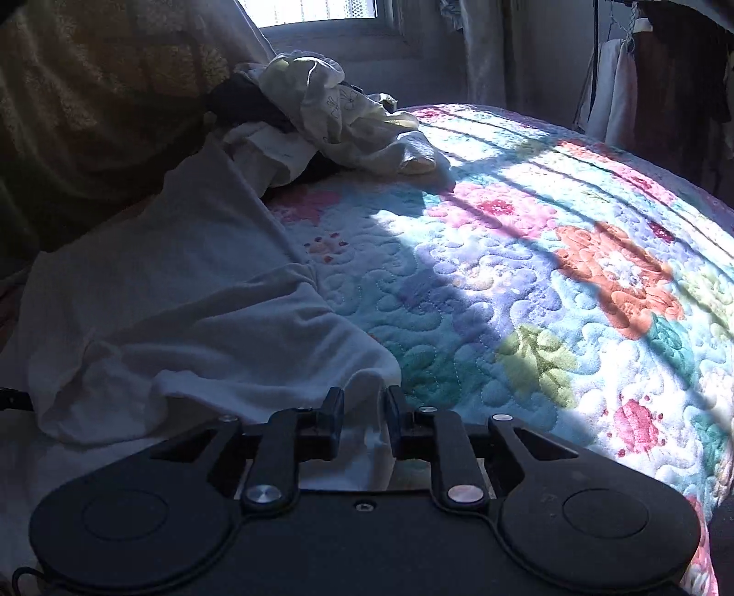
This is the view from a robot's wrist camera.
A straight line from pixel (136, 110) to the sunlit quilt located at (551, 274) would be 0.964m long.
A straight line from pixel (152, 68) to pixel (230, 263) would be 0.611m long.
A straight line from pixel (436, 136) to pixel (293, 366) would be 0.619m long.
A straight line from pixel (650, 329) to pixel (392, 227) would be 0.288m long.
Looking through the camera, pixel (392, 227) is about 0.369m away.
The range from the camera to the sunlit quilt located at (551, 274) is 0.287m.
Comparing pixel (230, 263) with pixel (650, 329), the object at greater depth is pixel (230, 263).
